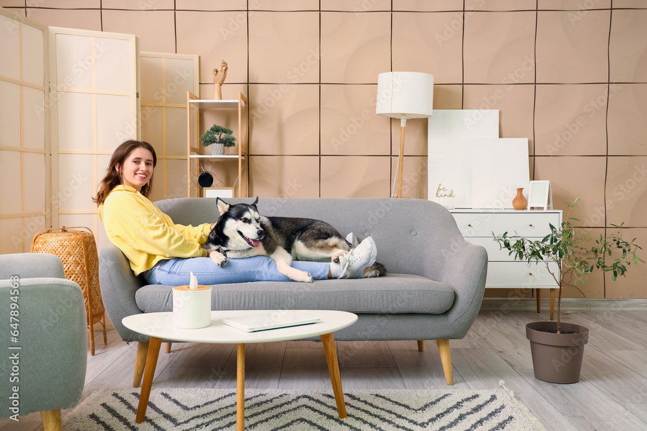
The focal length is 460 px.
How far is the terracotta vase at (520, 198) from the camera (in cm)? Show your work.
Edge pixels: (520, 187), (520, 209)
Physical span ≈ 17.6 cm
Span in pixels = 209 − 187 = 22 px
Depth = focal length × physical span ÷ span in pixels = 460 × 17.6 ÷ 22 = 368.0 cm
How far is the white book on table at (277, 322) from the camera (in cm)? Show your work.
Edge pixels: (229, 325), (311, 315)
Physical span ≈ 27.6 cm
Span in pixels = √((311 − 229)² + (325 − 315)²) = 83 px
Depth = focal length × physical span ÷ span in pixels = 460 × 27.6 ÷ 83 = 153.0 cm
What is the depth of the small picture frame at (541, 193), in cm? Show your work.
Edge pixels: (544, 180), (544, 210)
Physical span ≈ 23.8 cm
Span in pixels = 210 − 180 = 30 px
Depth = focal length × physical span ÷ span in pixels = 460 × 23.8 ÷ 30 = 364.9 cm
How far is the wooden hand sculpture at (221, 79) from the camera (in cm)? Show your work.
Edge pixels: (223, 59), (215, 99)
Physical span ≈ 32.6 cm
Span in pixels = √((223 − 215)² + (99 − 59)²) = 41 px
Depth = focal length × physical span ÷ span in pixels = 460 × 32.6 ÷ 41 = 365.8 cm
